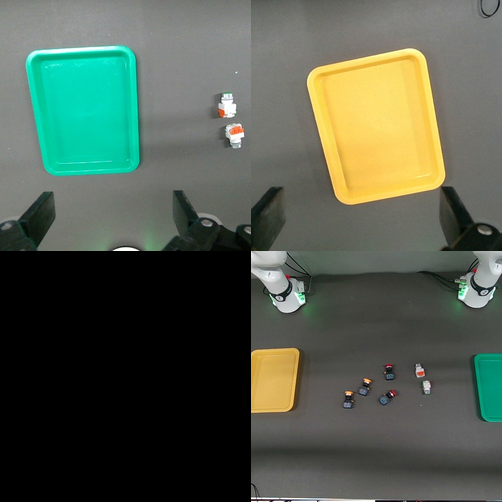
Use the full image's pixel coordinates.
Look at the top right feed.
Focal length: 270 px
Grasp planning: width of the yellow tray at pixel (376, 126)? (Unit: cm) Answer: approximately 26.5 cm
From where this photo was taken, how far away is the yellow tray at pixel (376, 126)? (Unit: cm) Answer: approximately 62.4 cm
